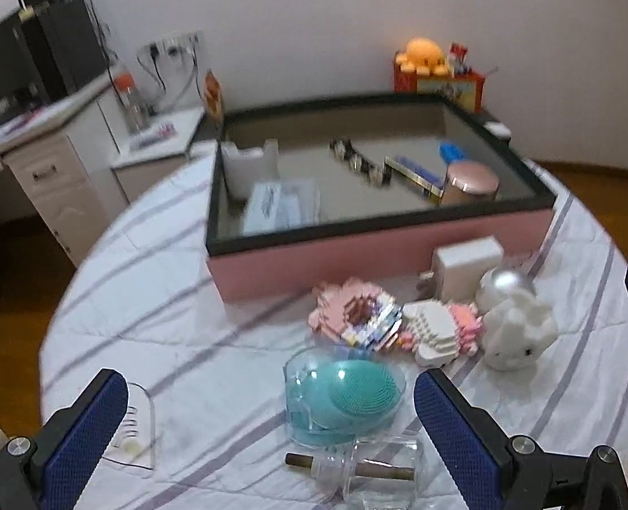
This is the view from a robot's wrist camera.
Question: What distance separates the surface at (189, 63) from the camera? Measure in mm. Use a full sentence.
Answer: From where the picture was taken, the surface at (189, 63) is about 1180 mm away.

Question: Checking: how far is the surface at (293, 312) from my camera right now? Measure in mm. Use a full sentence.
Answer: The distance between the lens and the surface at (293, 312) is 244 mm.

Question: Kindly provide the distance between the surface at (269, 96) and the surface at (189, 63). Measure in mm. Use a full sentence.
Answer: The distance separating the surface at (269, 96) and the surface at (189, 63) is roughly 360 mm.

Question: camera to the surface at (269, 96) distance pls
Measure in mm. Use a full sentence.
Answer: The surface at (269, 96) sits 1330 mm from the camera.

Question: Is the surface at (145, 39) further back in the scene than the surface at (285, 143)?
Answer: Yes.

Question: The surface at (357, 89) is how far from the camera? Measure in mm. Use a full sentence.
Answer: Along the camera's viewing axis, the surface at (357, 89) is 1339 mm out.

Question: how far is it the surface at (357, 89) to the surface at (293, 312)
Measure in mm. Use a full sentence.
Answer: The 3D distance between the surface at (357, 89) and the surface at (293, 312) comes to 1334 mm.

